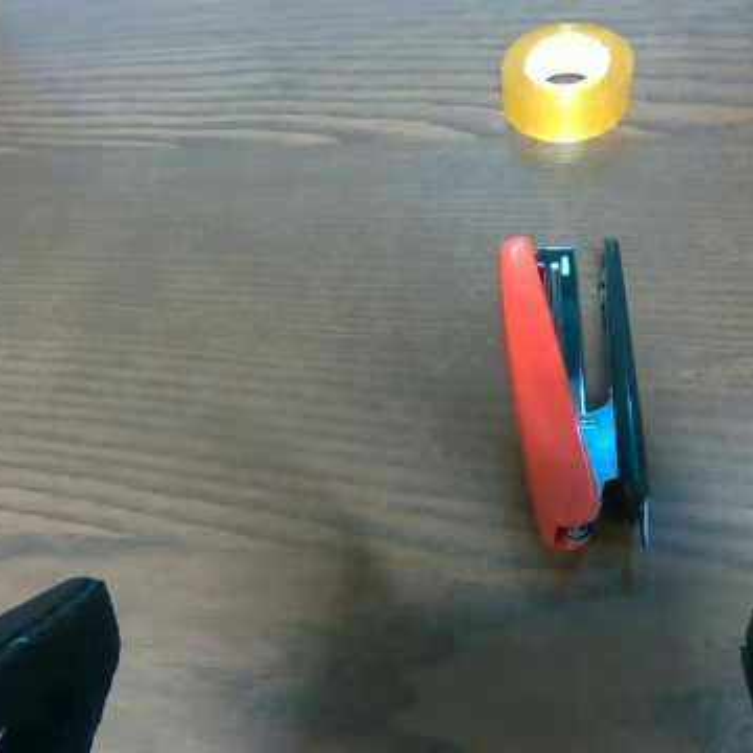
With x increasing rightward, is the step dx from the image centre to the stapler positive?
Yes
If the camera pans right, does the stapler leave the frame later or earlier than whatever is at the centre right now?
Later
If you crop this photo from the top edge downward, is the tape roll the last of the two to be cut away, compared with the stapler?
No
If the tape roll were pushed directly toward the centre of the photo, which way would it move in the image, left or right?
Left
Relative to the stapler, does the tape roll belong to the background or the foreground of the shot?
The background
